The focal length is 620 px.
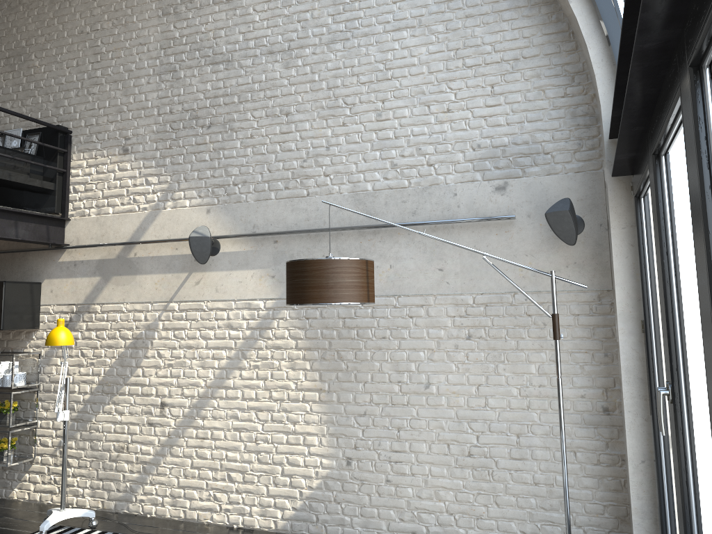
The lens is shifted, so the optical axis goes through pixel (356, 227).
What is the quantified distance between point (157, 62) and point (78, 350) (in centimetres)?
265

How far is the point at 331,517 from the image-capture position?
4437mm

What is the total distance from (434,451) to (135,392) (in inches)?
101

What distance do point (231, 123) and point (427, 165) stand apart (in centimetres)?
174

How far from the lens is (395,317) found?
4.44 meters

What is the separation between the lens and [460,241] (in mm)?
4338

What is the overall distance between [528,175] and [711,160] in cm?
271

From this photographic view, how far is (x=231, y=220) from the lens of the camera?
16.5ft

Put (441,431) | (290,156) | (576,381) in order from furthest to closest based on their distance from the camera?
(290,156)
(441,431)
(576,381)

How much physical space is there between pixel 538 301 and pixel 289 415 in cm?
202

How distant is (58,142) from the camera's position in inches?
222

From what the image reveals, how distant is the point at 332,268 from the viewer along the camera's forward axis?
11.8 feet

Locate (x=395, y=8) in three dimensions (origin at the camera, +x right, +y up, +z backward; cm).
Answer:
(30, 168, -473)

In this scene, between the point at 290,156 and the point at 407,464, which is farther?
the point at 290,156

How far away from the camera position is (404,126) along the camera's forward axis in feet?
15.1

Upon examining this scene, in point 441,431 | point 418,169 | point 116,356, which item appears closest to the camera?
point 441,431

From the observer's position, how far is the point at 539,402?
4.03m

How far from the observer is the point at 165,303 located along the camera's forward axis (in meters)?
5.16

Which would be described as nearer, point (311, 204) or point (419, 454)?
point (419, 454)

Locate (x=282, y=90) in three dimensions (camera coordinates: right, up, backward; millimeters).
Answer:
(-596, 1106, -4996)

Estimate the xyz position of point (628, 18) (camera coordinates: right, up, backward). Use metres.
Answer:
(0.96, 0.73, -2.17)

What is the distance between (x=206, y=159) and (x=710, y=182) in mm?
4250
